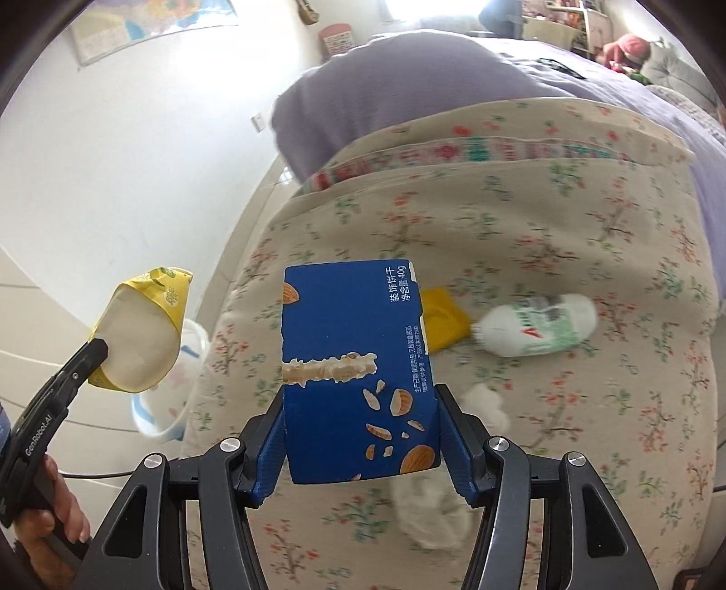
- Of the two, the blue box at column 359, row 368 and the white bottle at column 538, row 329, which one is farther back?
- the white bottle
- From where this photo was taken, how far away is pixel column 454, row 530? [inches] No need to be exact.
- 5 inches
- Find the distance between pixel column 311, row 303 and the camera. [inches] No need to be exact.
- 4 inches
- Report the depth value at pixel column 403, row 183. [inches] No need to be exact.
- 8 inches
